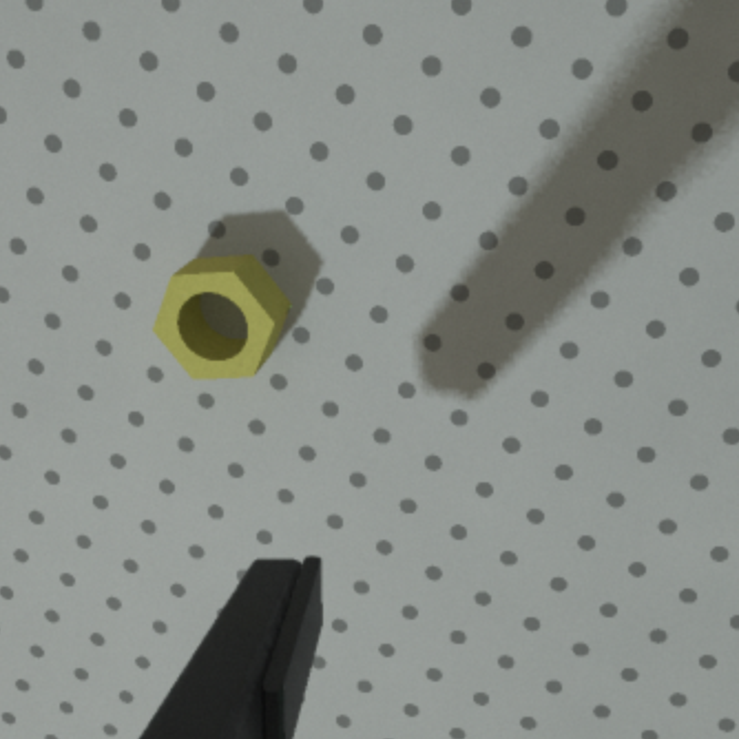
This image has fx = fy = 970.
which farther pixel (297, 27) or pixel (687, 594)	pixel (687, 594)
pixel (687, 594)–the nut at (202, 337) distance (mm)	84
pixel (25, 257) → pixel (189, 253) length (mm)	27
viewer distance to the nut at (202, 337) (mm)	147
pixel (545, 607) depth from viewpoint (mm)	158
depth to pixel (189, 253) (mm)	146
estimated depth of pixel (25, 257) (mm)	152
